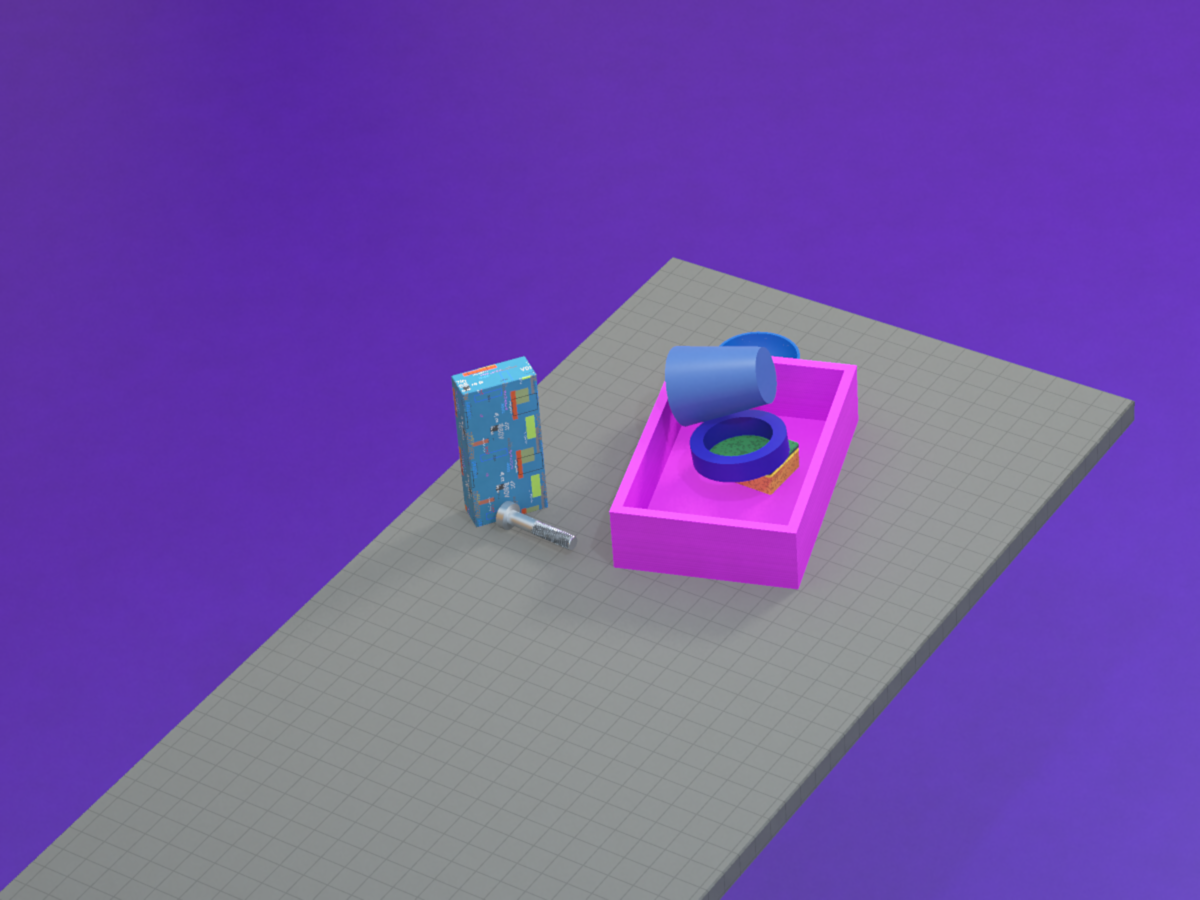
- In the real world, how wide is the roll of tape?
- 10 cm
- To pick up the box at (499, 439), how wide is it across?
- 9 cm
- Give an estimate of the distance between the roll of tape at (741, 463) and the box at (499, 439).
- 26 cm
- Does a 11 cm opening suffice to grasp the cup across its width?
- yep
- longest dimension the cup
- 12 cm
